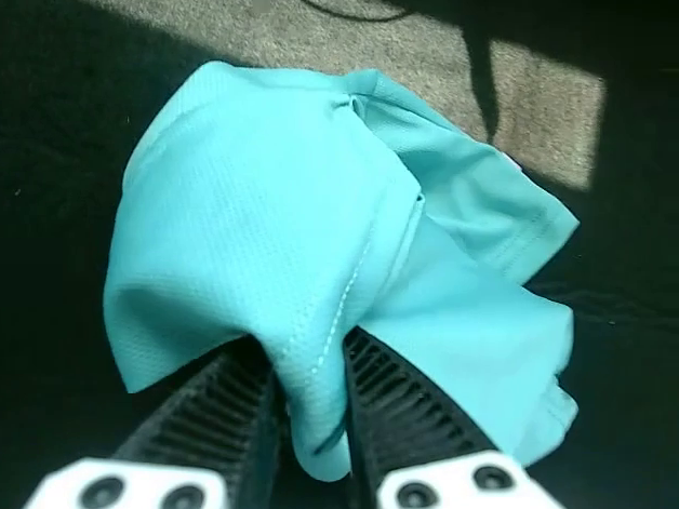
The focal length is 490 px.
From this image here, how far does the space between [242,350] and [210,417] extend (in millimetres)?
21

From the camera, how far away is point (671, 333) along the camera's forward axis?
28.6 centimetres

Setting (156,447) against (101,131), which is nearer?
(156,447)

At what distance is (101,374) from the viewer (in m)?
0.247

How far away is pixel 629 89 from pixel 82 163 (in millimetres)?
320

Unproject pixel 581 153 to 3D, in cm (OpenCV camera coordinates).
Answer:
(14.3, -5.9, 29.2)

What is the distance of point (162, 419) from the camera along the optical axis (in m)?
0.092

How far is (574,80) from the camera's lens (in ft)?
0.973

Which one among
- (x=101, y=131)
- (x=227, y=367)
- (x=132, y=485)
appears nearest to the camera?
(x=132, y=485)

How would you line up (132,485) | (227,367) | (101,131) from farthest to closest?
(101,131) > (227,367) > (132,485)

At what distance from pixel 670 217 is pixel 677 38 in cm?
11.8

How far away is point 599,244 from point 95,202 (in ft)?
0.921

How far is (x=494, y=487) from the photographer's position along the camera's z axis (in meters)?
0.078

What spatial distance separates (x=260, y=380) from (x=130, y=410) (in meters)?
0.173

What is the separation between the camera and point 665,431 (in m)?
0.278

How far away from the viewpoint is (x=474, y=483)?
0.077 metres

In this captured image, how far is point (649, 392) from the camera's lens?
280 mm

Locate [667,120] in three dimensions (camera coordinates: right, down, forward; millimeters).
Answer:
(201, -82, 303)

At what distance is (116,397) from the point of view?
0.246 m

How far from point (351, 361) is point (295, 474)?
16.3 cm

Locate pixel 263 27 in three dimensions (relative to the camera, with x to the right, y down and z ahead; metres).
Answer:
(-0.043, -0.128, 0.275)

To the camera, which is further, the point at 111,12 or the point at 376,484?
the point at 111,12

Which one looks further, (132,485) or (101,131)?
(101,131)
